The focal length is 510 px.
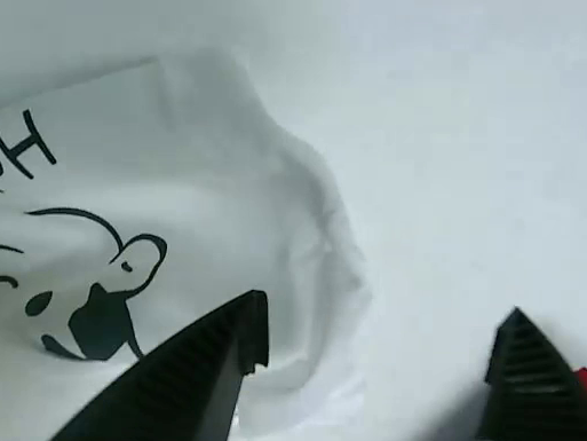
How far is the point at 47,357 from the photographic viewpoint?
21.7cm

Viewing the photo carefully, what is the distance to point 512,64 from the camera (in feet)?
0.795

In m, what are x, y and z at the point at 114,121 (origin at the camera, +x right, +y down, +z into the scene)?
(-0.074, -0.041, 0.216)

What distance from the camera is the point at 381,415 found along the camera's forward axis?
0.239 meters

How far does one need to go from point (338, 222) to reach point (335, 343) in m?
0.055

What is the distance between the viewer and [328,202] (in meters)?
0.232

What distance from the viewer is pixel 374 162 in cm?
23.4

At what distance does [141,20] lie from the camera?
0.713 ft

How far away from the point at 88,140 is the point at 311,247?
104mm

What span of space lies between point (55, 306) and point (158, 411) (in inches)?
5.85

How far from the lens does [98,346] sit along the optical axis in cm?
22.0

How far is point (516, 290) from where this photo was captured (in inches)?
9.72

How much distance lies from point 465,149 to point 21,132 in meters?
0.191

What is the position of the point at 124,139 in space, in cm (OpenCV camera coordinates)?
(-7.0, -3.4, 21.7)

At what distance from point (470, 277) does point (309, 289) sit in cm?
7.8

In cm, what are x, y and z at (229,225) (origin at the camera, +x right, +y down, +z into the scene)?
(-2.8, 0.2, 22.6)

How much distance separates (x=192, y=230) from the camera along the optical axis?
223 mm

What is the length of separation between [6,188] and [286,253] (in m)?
0.118
